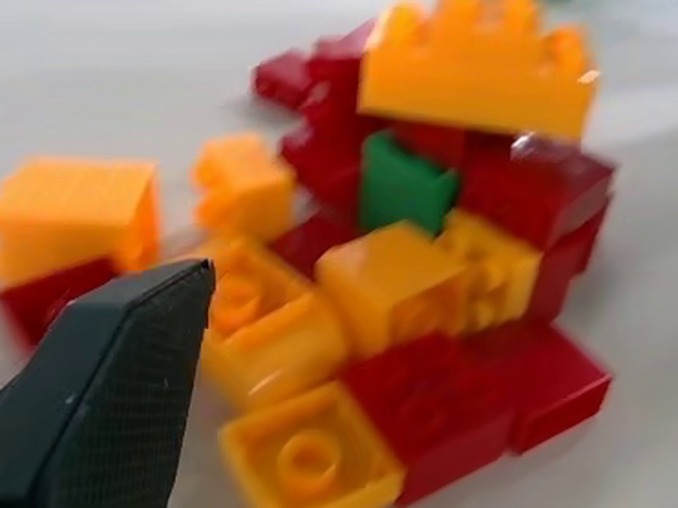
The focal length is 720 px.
(1) Give the depth of the green block at (406, 183) relative to the camera. Use cm. Round it.
Solution: Its depth is about 21 centimeters.
(2) Along the viewing direction, how far away is the surface at (269, 74) (cm)? Round it.
Solution: It's about 32 centimeters away.
(3) Nearer to camera: the surface at (74, 181), or the surface at (269, 94)?
Solution: I'd say the surface at (74, 181).
